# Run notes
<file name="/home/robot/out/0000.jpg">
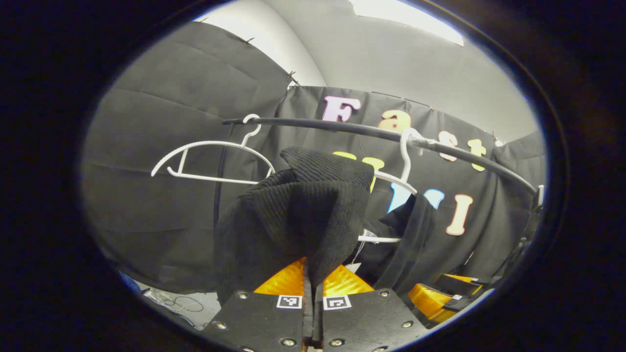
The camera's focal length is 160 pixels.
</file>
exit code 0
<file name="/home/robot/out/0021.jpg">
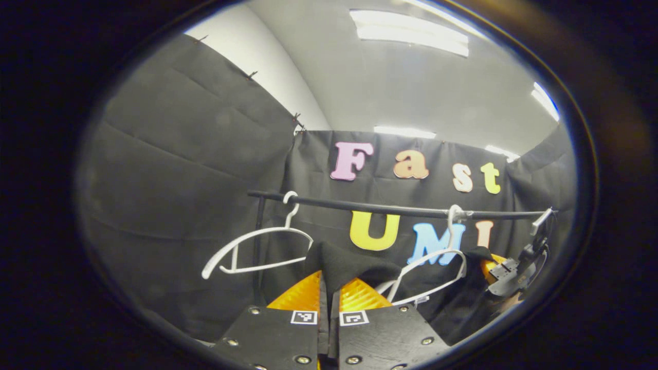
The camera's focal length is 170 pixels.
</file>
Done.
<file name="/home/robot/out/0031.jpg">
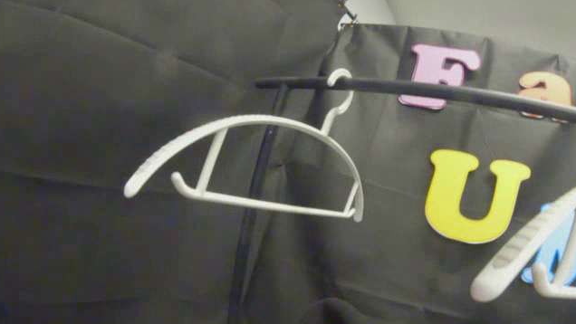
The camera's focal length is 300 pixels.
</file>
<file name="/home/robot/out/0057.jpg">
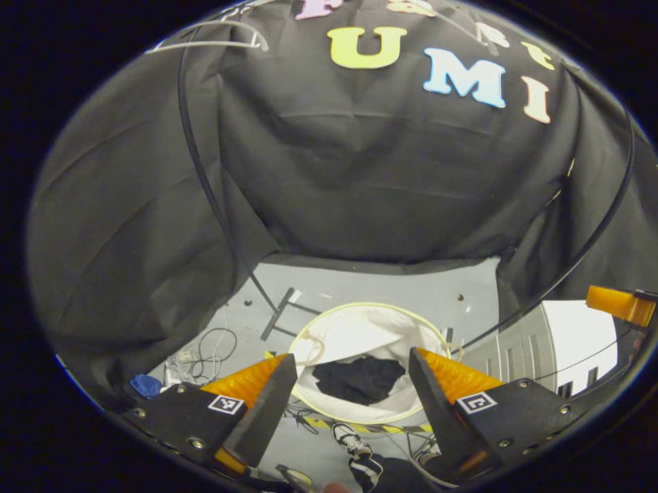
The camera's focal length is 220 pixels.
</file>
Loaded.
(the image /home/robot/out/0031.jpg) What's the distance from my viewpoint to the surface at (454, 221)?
~777 mm
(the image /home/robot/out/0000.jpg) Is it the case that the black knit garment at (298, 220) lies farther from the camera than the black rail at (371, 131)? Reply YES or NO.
NO
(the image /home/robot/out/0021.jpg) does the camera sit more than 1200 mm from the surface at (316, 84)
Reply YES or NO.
YES
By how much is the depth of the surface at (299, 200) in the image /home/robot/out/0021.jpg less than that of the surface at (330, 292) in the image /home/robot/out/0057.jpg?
815 mm
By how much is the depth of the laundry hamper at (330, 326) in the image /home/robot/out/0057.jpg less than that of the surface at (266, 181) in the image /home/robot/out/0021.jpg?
439 mm
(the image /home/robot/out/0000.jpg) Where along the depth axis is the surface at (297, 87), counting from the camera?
~1228 mm
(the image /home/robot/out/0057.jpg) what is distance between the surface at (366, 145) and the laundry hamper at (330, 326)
~771 mm
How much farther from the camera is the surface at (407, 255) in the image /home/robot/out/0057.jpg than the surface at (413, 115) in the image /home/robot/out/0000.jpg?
310 mm
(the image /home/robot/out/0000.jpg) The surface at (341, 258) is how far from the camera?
~100 mm
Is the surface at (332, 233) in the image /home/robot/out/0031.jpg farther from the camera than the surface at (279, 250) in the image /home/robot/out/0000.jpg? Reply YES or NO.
YES
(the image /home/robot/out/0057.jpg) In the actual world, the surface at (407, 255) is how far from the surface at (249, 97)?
~1231 mm
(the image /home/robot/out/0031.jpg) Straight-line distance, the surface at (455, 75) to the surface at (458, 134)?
~320 mm
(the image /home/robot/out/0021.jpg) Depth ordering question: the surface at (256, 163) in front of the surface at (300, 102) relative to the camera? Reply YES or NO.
YES
